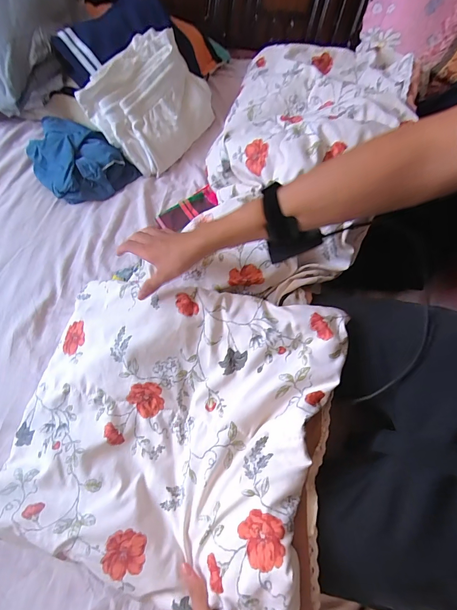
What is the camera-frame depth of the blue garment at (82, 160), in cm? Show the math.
Edges: (42, 119), (120, 191)
Real size across the line of sight: about 23.0 cm
Size in pixels = sqrt((120 - 42)^2 + (191 - 119)^2) = 106 px
Focal length: about 320 px
Depth = focal length * real size / size in pixels = 320 * 23.0 / 106 = 69.4 cm
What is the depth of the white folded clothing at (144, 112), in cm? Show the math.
Edges: (88, 119), (174, 32)
Real size across the line of sight: about 26.4 cm
Size in pixels = sqrt((174 - 88)^2 + (119 - 32)^2) = 122 px
Depth = focal length * real size / size in pixels = 320 * 26.4 / 122 = 69.2 cm
